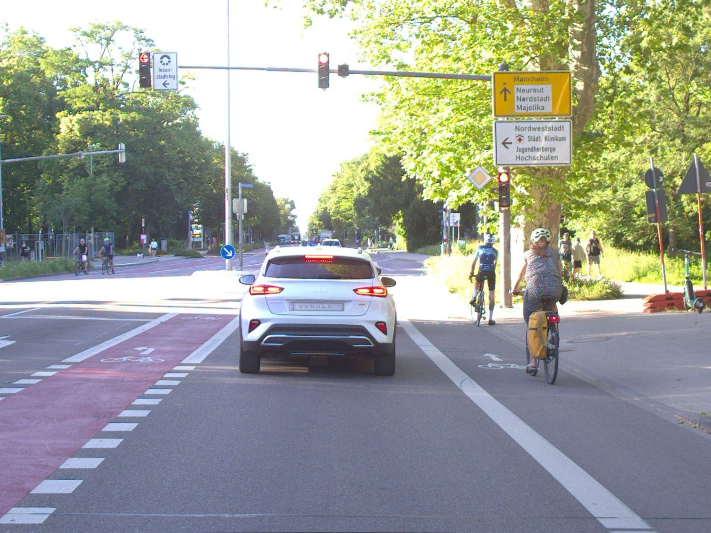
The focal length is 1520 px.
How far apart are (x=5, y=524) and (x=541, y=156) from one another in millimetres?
27778

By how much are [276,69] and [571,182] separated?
27.1 feet

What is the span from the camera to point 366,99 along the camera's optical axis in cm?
3901

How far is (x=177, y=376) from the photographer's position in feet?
56.2

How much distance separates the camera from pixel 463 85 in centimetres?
3897

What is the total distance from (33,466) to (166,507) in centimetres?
184

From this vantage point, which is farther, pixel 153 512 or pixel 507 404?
pixel 507 404

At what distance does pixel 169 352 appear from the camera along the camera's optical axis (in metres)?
20.8

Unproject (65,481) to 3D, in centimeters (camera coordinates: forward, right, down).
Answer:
(964, -184, 136)

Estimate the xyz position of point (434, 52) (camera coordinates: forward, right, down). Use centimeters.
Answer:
(4056, 209, -565)

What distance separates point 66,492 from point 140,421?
3566mm

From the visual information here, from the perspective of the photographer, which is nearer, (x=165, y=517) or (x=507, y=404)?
(x=165, y=517)

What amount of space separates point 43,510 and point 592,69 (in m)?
30.7

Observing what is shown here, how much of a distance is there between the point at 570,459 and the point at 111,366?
864 cm

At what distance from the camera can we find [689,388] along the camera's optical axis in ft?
53.9

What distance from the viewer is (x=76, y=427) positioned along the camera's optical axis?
483 inches

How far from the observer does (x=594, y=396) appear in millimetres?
15856

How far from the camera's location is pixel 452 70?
1486 inches

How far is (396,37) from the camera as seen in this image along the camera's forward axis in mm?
40001

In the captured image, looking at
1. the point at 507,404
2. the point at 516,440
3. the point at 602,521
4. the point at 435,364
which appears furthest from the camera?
the point at 435,364

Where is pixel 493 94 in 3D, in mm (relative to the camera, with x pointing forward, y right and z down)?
(39185, 3528, -4384)

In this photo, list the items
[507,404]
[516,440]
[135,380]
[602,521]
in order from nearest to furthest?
[602,521] → [516,440] → [507,404] → [135,380]
